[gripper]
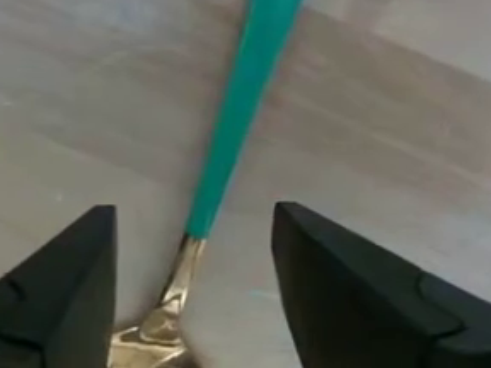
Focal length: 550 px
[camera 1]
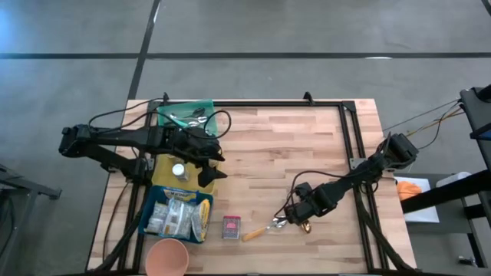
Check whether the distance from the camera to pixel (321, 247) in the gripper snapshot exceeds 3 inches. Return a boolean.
true

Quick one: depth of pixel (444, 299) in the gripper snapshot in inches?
3.0 inches

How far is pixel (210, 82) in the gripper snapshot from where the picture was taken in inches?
4.3 inches

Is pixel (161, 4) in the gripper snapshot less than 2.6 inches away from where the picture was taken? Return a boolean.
false

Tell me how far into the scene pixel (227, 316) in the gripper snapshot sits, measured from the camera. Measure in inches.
5.1 inches

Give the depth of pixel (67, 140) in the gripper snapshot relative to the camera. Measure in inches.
4.4 inches

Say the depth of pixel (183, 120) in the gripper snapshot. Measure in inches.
4.4 inches

